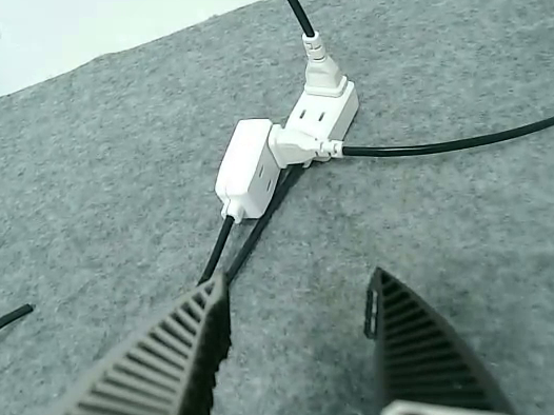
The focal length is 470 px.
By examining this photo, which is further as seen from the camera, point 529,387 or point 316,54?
point 316,54

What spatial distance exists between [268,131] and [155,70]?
7.50 inches

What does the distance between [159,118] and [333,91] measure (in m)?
0.142

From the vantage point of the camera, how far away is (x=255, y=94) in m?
0.335

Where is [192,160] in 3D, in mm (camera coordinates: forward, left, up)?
(308, 55, 30)

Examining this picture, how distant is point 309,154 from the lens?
24.9 centimetres

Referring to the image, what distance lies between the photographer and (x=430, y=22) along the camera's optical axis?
33.1 cm

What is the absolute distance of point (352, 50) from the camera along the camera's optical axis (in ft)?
1.103

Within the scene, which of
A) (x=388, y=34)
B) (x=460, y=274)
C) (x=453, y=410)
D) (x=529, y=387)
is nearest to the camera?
(x=453, y=410)

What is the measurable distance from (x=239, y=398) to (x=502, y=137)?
7.09 inches

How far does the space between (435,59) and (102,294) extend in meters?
0.246

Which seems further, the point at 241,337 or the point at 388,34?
the point at 388,34

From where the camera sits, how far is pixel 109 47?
43.4 centimetres

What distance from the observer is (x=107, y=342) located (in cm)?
23.5

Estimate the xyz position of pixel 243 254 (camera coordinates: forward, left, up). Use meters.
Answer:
(0.242, 0.017, -0.024)

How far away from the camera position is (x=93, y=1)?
0.403 meters

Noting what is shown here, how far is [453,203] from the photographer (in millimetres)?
231

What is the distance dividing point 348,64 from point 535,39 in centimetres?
11.5

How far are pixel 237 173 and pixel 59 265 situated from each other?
0.125 m

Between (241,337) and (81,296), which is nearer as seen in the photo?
(241,337)

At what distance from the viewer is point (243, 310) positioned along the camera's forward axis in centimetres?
22.6

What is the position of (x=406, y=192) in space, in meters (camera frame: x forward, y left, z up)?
(0.243, -0.066, 0.008)

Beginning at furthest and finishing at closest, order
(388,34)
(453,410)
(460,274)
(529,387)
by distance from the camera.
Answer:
1. (388,34)
2. (460,274)
3. (529,387)
4. (453,410)
